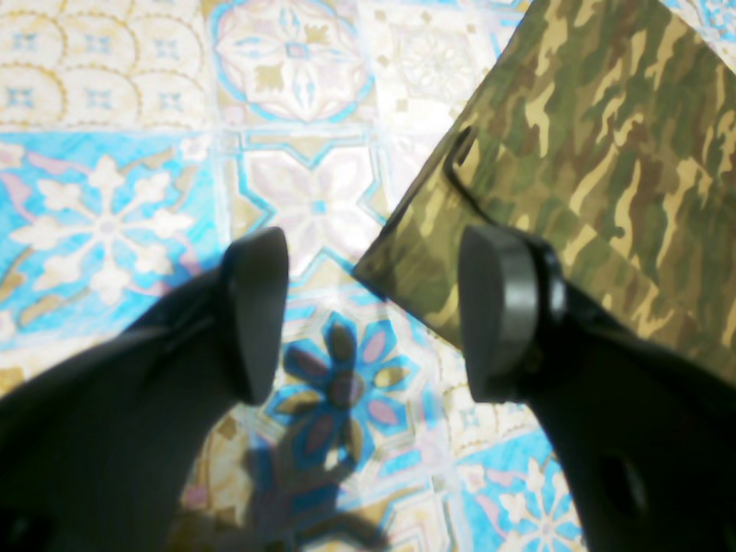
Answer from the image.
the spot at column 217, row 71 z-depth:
0.215 m
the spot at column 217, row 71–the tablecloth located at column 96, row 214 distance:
0.093 m
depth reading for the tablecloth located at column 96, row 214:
0.180 m
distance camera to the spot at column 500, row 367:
0.084 m
